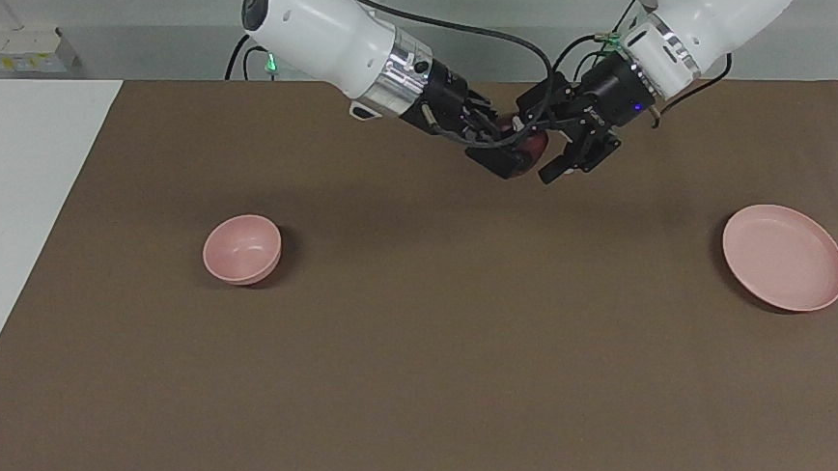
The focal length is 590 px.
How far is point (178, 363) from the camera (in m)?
0.881
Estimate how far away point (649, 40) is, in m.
0.570
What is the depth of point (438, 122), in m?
0.631
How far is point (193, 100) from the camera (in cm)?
120.1
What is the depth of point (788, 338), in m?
0.915
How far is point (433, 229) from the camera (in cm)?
102.6
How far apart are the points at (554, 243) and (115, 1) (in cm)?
161.3
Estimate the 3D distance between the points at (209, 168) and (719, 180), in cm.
94.3
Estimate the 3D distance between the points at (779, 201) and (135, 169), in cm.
117.6
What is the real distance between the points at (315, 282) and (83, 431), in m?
0.369
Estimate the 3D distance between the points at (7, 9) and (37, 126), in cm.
98.3
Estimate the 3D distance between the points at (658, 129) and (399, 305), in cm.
61.2
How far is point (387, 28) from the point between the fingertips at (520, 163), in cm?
22.6
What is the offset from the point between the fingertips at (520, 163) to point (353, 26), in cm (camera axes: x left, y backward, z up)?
17.1, 14.7, 12.2
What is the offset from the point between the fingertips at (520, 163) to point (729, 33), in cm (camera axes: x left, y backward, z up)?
-20.1, 10.6, 12.7
